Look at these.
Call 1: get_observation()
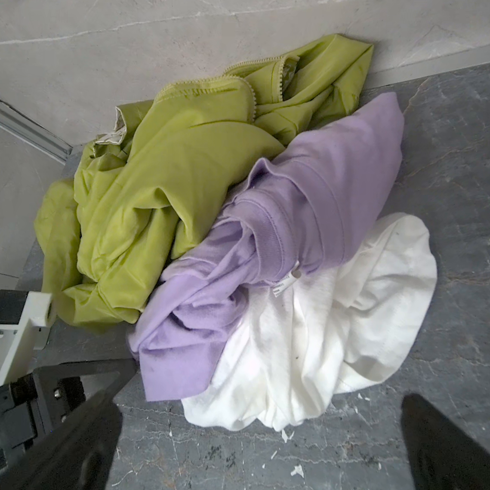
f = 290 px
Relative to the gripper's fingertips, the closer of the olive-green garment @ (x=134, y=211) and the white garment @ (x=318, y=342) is the white garment.
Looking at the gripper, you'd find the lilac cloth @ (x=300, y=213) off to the right in this shot.
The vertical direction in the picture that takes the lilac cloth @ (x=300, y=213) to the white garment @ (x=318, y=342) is down.
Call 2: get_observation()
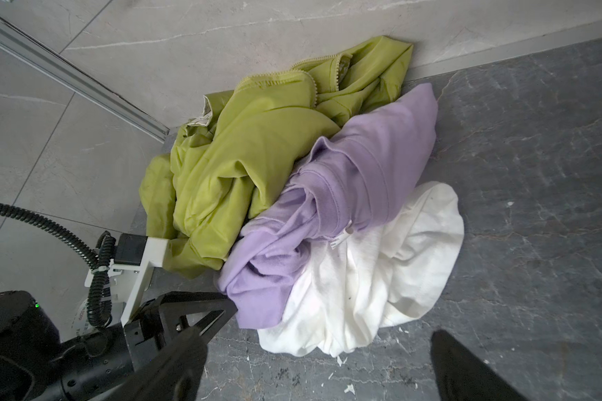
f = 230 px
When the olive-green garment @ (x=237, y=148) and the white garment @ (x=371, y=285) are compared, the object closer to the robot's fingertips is the white garment.
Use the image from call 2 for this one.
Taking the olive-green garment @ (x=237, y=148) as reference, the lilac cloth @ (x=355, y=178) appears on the right side in the photo.
